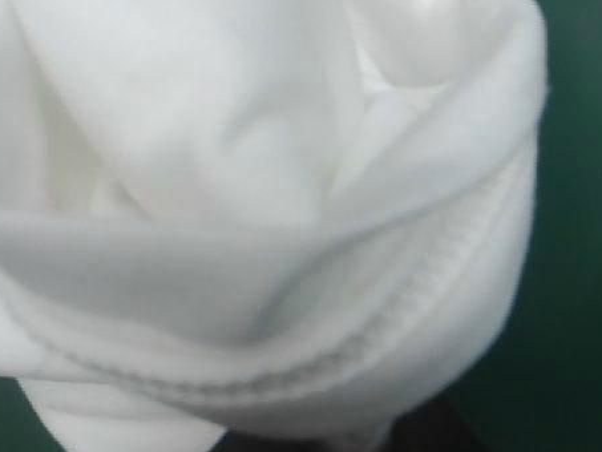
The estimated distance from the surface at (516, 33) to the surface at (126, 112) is 3.2in.
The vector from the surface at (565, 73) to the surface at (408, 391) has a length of 2.3in.
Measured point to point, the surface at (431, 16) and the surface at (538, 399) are 2.9in apart.
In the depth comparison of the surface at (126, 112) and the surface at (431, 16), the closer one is the surface at (431, 16).
